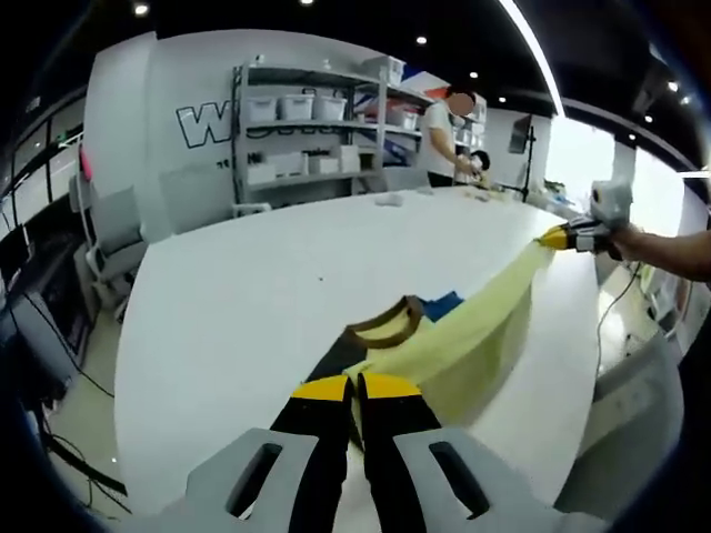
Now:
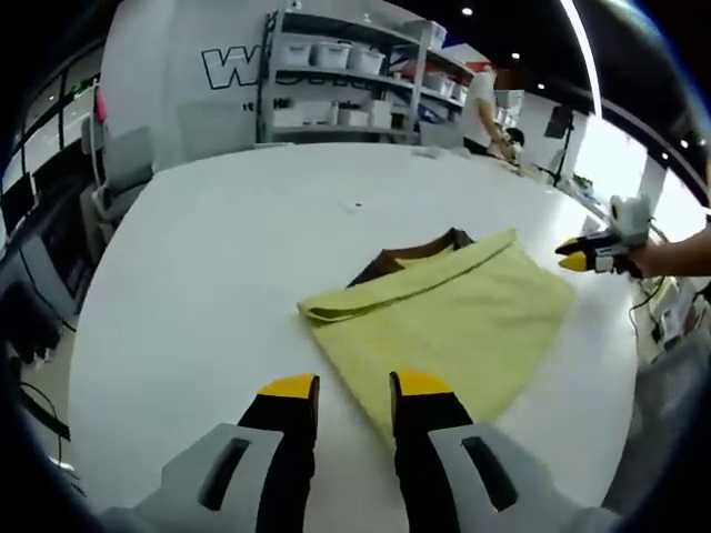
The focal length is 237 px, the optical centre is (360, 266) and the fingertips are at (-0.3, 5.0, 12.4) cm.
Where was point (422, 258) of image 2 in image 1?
[381, 326]
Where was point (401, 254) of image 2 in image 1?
[362, 327]
